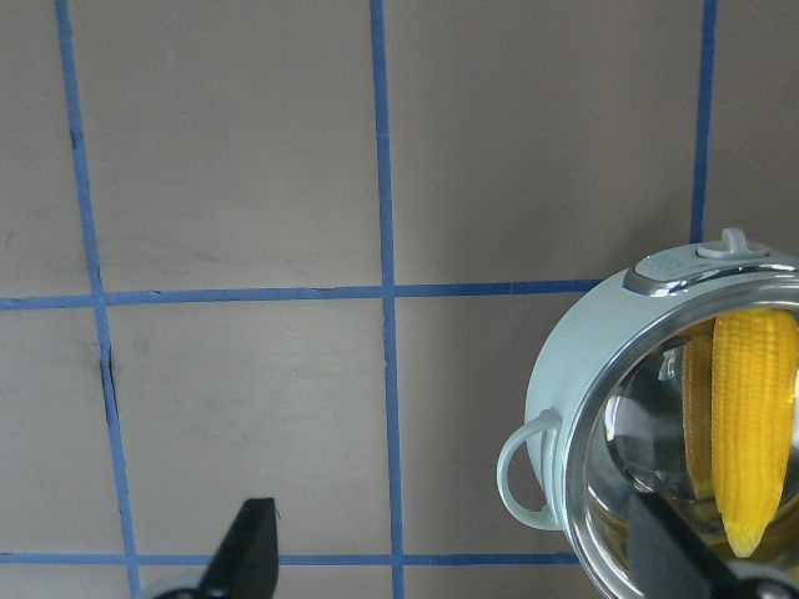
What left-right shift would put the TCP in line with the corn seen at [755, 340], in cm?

My estimate is 21.3 cm right.

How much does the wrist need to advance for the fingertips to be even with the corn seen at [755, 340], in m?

Approximately 0.209 m.

